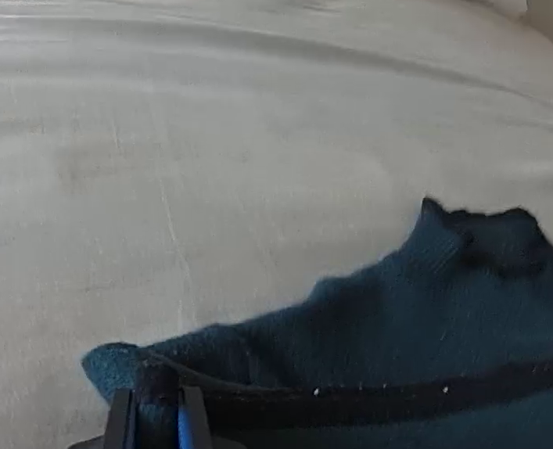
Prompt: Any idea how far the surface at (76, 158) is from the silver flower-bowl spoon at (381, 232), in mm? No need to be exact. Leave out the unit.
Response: silver flower-bowl spoon not found

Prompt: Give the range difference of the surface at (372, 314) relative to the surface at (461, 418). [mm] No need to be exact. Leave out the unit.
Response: 48

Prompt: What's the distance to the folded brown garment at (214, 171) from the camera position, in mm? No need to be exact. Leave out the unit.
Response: not found

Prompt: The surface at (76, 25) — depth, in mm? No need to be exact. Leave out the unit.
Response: 438

